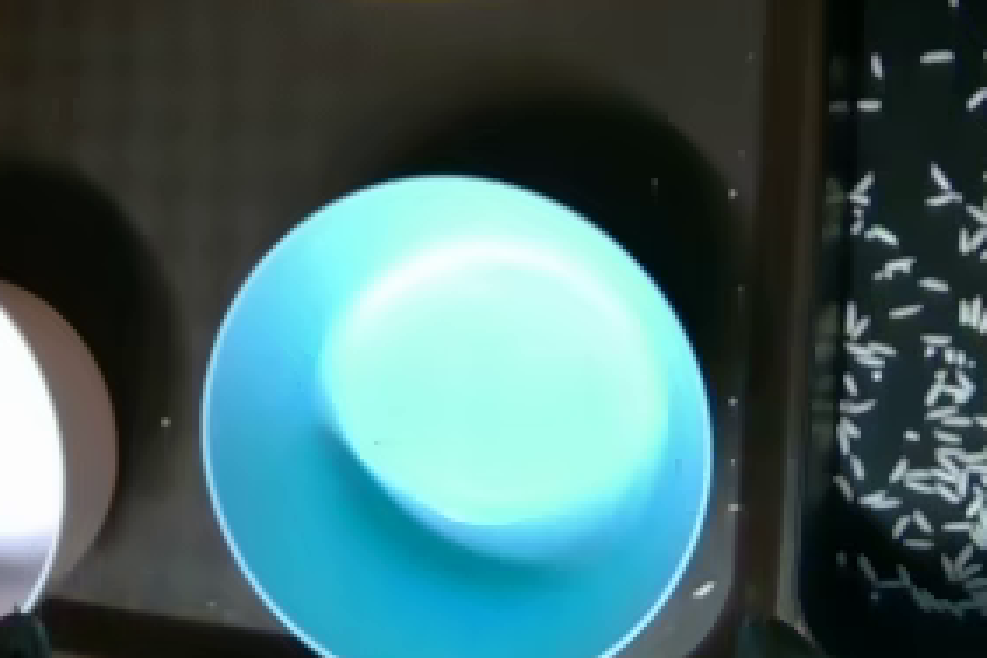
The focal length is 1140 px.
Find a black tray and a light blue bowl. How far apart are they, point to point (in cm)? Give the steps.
Black tray: pixel (204, 92), depth ≈ 32.5 cm
Light blue bowl: pixel (453, 393), depth ≈ 29.9 cm
Gap in the image plane ≈ 10.9 cm
Depth gap = 32.5 − 29.9 = 2.6 cm
Total distance = √(gap in the image plane² + depth gap²) = √(10.9² + 2.6²) = 11.2 cm
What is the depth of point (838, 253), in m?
0.274
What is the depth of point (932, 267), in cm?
26.7
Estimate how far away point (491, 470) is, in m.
0.297
